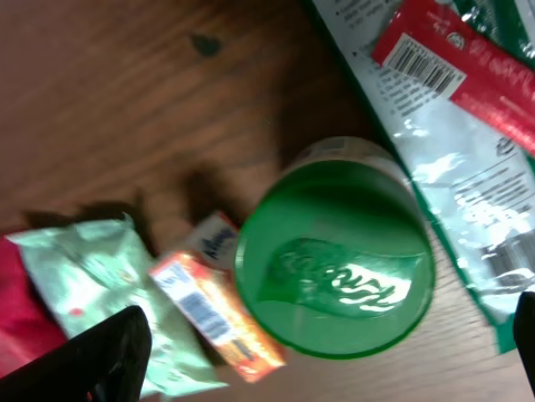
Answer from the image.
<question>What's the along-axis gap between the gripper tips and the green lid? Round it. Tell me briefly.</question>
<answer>Around 2cm to go.</answer>
